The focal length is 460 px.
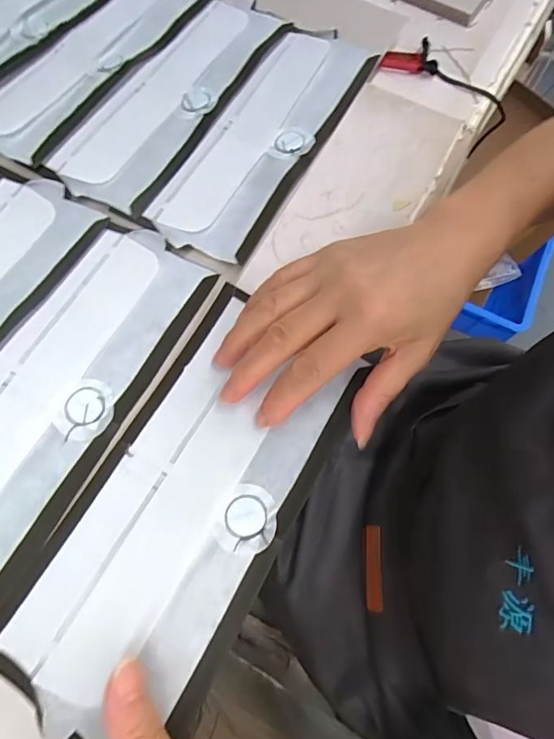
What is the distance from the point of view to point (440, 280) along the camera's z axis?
251 millimetres

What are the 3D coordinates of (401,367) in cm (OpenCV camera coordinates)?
(7.1, -0.1, 26.3)

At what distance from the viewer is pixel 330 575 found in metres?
0.417

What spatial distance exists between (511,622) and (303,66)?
0.401 m

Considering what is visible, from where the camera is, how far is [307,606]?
41.7 centimetres

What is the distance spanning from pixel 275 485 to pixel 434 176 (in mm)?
254

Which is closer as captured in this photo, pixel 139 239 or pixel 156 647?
pixel 156 647

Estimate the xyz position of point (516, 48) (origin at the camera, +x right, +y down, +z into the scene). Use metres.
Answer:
(0.226, -0.303, 0.434)

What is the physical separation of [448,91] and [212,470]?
38.6 cm

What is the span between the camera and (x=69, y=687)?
0.209 metres

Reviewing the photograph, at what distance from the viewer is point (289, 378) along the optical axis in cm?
24.4

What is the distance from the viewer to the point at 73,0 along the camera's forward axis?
0.384 m

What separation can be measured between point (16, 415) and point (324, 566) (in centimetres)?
29.4

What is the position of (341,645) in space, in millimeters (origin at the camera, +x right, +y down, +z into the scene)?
(58, 247, 408)

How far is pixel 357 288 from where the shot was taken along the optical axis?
23.6 centimetres

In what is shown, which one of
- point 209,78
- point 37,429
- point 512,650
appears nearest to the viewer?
point 512,650

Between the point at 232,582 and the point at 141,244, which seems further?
the point at 141,244

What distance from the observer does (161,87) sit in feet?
1.185

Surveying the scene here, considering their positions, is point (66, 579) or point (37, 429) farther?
point (37, 429)

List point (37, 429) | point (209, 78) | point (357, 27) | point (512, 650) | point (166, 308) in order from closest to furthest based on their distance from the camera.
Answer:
point (512, 650)
point (37, 429)
point (166, 308)
point (209, 78)
point (357, 27)

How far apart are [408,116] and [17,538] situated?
0.389 m

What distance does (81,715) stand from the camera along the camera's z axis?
0.669 feet

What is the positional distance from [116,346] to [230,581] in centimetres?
15.1
